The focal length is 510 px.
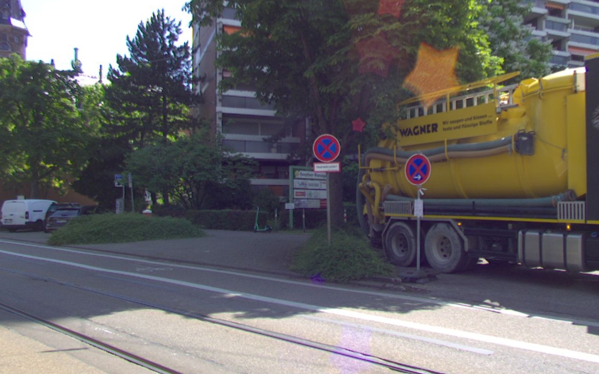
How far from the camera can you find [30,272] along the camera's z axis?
11650 mm

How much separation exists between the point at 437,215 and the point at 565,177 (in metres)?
2.80

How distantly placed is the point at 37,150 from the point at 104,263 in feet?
65.5

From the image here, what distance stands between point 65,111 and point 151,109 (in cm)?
523

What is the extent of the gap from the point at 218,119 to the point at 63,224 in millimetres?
12153

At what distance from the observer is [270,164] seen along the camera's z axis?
3567 cm

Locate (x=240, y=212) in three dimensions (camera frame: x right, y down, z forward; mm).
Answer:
(-2817, 1195, 24848)

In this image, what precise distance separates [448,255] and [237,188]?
18.7 meters

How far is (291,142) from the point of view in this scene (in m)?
34.2

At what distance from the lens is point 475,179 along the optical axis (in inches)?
408

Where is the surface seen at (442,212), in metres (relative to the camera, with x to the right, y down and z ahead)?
(3.03, 0.53, 10.67)

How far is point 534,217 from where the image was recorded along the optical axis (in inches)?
348

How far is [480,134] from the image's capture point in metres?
10.2

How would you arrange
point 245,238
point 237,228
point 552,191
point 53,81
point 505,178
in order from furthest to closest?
point 53,81, point 237,228, point 245,238, point 505,178, point 552,191

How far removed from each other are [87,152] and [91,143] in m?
0.64

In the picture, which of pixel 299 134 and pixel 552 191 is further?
pixel 299 134

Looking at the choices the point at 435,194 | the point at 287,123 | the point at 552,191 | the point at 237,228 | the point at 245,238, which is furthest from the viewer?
the point at 287,123

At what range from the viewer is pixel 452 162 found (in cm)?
1063

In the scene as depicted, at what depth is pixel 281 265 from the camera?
40.7 ft

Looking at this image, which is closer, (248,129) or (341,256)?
(341,256)

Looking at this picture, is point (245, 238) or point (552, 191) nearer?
point (552, 191)

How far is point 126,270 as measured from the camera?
39.2ft

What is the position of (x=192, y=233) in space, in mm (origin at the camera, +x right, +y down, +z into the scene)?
(-4450, 1899, 21738)
